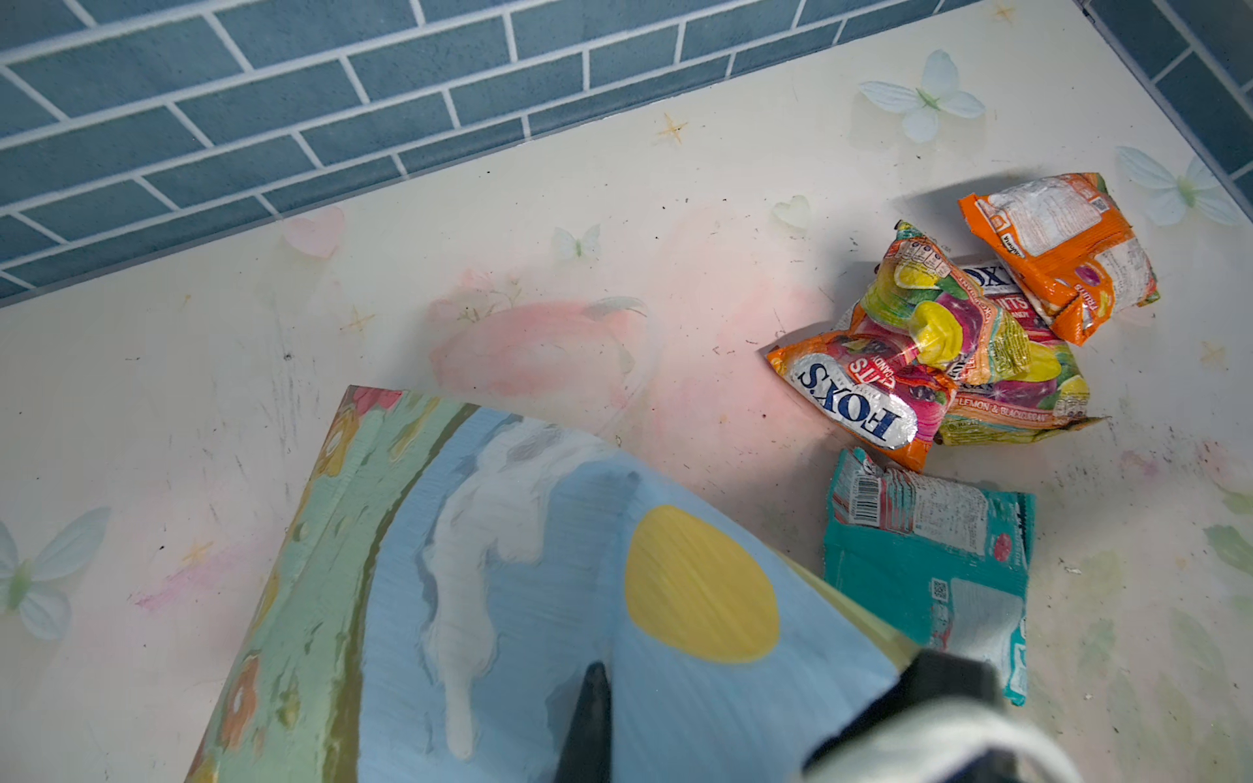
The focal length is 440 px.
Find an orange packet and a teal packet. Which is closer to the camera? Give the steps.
Orange packet: at (1059, 232), depth ≈ 33.6 cm
Teal packet: at (928, 542), depth ≈ 28.7 cm
Compare the depths: 28.7 < 33.6
Closer: teal packet
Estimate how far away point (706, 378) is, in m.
0.357
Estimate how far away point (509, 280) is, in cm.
37.8
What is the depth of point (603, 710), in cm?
7.9
